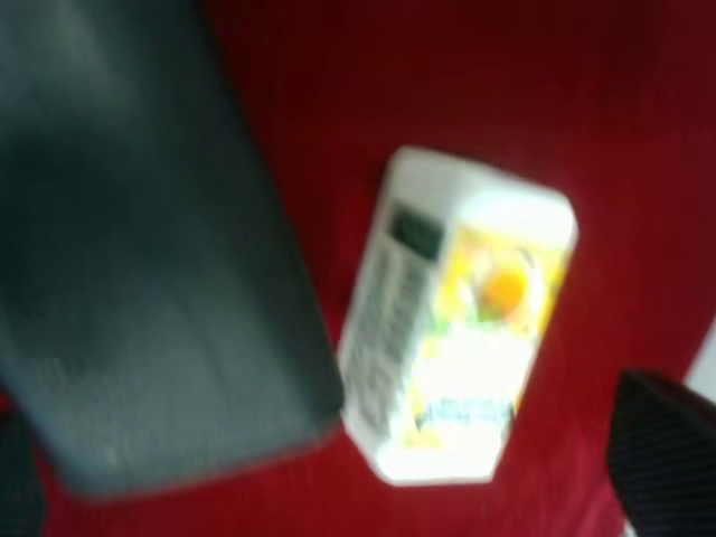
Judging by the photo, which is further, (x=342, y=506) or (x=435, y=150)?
(x=342, y=506)

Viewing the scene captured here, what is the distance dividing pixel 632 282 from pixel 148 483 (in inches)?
7.93

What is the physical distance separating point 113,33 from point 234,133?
29 mm

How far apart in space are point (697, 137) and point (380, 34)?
0.145 meters

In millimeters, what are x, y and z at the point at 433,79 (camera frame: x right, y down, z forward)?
(19, -57, 195)

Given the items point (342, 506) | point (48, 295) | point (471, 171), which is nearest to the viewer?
point (48, 295)

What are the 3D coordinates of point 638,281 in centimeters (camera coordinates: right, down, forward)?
(10.9, -0.1, 27.7)

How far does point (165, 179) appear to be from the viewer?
136mm

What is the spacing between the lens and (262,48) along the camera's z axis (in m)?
0.169

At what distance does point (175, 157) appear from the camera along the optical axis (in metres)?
0.136

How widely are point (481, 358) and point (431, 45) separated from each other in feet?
0.287

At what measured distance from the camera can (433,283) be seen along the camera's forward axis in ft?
0.566

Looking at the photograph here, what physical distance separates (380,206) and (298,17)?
54 millimetres

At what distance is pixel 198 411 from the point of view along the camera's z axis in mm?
155

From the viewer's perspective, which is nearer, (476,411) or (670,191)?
(476,411)

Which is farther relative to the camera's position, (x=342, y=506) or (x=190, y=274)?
(x=342, y=506)

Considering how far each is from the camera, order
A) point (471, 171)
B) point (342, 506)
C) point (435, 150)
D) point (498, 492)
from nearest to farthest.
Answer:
point (471, 171)
point (435, 150)
point (342, 506)
point (498, 492)

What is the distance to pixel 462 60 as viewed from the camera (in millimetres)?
198

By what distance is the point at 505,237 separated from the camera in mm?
174

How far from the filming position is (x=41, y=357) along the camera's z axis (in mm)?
142

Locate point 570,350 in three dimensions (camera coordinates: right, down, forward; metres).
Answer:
(0.081, 0.027, 0.273)

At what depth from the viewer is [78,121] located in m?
0.127

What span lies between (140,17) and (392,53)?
7.9cm
